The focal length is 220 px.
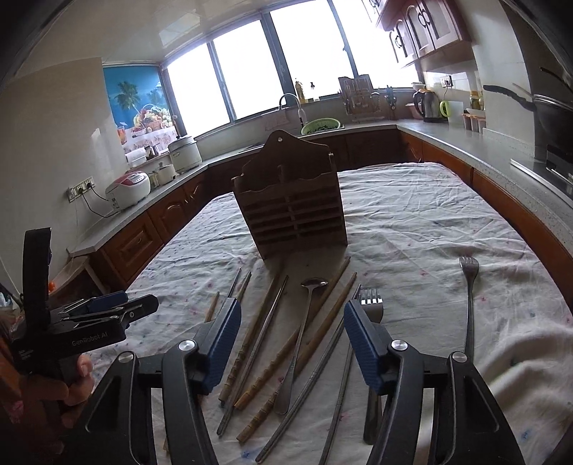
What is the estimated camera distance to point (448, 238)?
275 millimetres

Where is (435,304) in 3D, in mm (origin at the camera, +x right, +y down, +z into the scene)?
(158, 64, 199)

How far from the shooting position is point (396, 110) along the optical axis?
1404mm

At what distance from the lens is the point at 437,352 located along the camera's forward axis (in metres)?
0.155

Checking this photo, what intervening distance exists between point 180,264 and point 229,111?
7.247 feet

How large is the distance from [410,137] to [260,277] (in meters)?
1.123

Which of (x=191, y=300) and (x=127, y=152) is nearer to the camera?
(x=191, y=300)

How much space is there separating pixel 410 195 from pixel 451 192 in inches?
3.95

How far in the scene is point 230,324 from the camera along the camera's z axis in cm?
9.5

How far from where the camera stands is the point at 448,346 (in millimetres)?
154

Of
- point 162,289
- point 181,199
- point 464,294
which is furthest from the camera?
point 181,199

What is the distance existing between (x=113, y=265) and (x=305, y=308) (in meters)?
1.062

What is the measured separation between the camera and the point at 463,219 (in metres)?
0.294

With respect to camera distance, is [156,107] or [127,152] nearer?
[127,152]

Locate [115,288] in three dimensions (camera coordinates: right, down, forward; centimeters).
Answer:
(-95.9, 23.6, 90.8)

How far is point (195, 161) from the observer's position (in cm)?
171.6

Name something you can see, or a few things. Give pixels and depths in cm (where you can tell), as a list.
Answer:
- stool (72, 275)
- spoon (303, 333): 22.5 cm

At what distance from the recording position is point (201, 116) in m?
2.079
